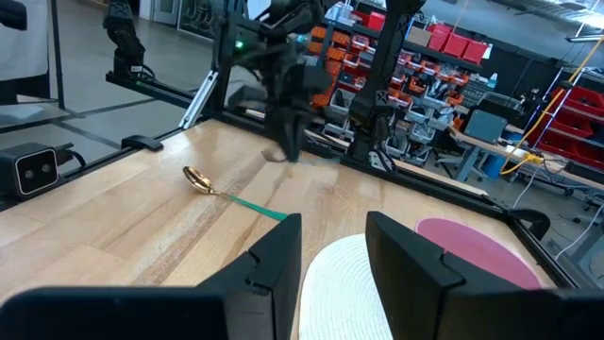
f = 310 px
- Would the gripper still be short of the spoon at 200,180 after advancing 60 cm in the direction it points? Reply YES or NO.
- NO
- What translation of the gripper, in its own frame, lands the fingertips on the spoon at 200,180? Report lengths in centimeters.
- left 16.0 cm, then down 11.1 cm, then forward 31.1 cm
